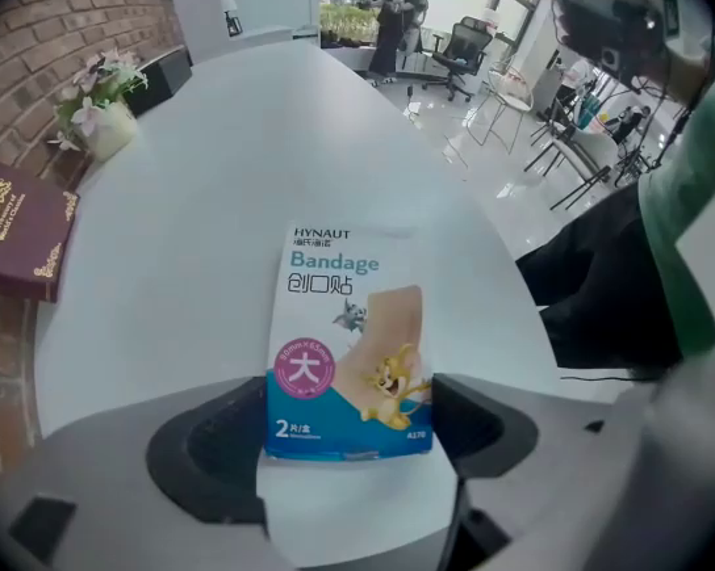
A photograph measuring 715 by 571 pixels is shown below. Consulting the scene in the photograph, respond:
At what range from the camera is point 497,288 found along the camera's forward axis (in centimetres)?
14.0

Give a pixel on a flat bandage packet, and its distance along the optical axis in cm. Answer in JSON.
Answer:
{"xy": [348, 349], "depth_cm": 8.9}

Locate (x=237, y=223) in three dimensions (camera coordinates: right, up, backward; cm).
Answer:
(-10.4, 5.3, -15.0)

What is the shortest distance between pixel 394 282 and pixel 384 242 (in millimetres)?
23

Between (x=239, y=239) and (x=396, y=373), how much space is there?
0.15 m

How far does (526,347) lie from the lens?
0.12m

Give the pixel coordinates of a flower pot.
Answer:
[96, 117]

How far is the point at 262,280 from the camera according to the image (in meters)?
0.14

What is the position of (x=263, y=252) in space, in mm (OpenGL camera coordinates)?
(-73, 25, -142)

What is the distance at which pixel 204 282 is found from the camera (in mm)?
131

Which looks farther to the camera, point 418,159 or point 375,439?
point 418,159

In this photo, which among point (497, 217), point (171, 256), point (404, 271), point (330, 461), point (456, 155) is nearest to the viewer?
point (330, 461)

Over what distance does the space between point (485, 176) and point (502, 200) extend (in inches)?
9.49

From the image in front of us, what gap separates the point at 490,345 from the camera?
0.12 meters

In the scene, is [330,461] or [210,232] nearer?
[330,461]

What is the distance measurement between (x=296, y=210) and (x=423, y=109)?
2.40 meters

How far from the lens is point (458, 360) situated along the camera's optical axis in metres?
0.12

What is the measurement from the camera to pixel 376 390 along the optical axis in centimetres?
8.2

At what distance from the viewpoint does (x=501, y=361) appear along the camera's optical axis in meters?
0.12
